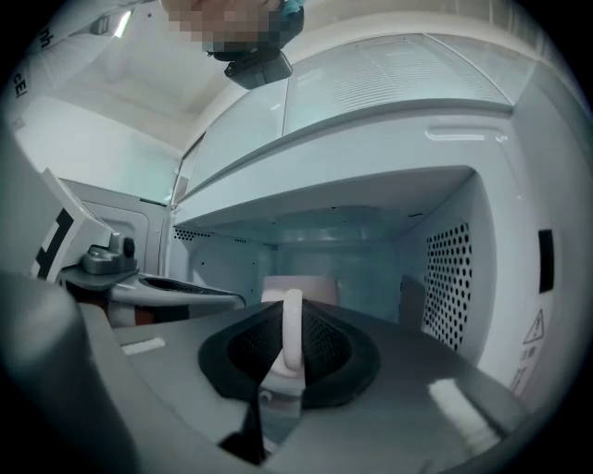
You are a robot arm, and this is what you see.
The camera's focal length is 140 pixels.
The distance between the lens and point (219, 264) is 234 mm.
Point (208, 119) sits 1543 mm from the camera.
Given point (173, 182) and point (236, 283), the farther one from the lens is point (173, 182).
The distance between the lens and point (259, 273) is 315 mm.
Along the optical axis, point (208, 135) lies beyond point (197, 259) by 1124 mm.
